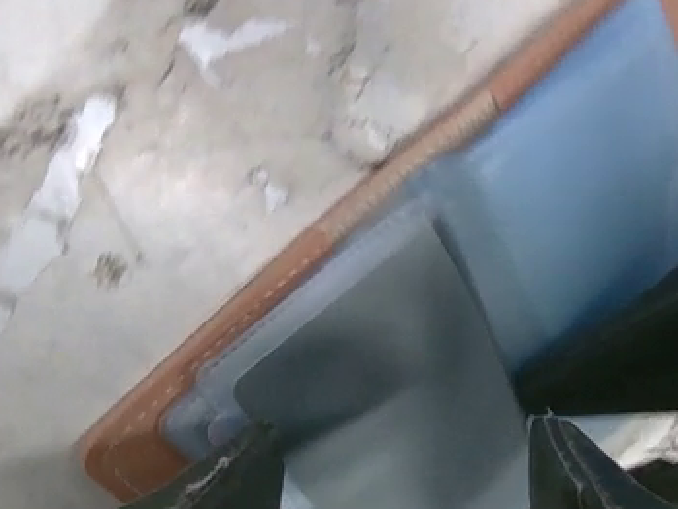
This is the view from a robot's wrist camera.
please estimate depth for point (432, 436)
(in centimeters) A rough figure will do. Answer in a sentence.
It's 18 centimeters away.
Tell me how far into the scene point (257, 333) sits, measured from the camera. (in centimeters) A rough figure will do. Tell me briefly.
Roughly 16 centimeters from the viewpoint.
From the camera, how far is point (280, 492) (centimeters)? A rough figure will do. Answer in a sentence.
Point (280, 492) sits about 15 centimeters away.
